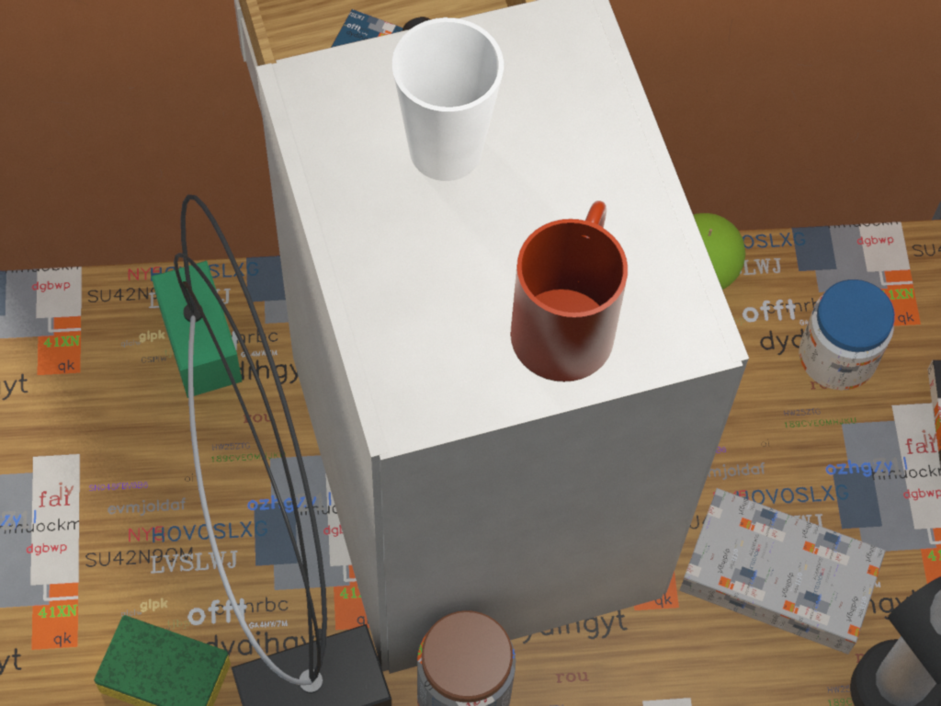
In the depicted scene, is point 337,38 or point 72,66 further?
point 72,66

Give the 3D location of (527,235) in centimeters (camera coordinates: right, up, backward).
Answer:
(4.0, 8.2, -138.9)

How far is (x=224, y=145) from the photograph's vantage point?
211.2 cm

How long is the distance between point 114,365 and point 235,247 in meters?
0.462

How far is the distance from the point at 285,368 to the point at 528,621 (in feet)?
1.140

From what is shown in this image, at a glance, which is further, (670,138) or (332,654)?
(670,138)

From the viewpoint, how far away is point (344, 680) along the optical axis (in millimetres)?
1673

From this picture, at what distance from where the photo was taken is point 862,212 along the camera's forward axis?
7.720 ft

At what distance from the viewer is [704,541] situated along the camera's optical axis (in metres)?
1.775

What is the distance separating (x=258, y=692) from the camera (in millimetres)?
1667

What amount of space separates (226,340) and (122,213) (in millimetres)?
461

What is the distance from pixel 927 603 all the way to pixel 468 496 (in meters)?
0.406

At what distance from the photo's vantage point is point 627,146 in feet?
4.667

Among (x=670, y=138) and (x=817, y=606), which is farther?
(x=670, y=138)

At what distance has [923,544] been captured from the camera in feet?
5.966

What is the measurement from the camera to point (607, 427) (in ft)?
4.527

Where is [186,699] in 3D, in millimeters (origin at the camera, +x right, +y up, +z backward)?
(-244, -297, -1703)
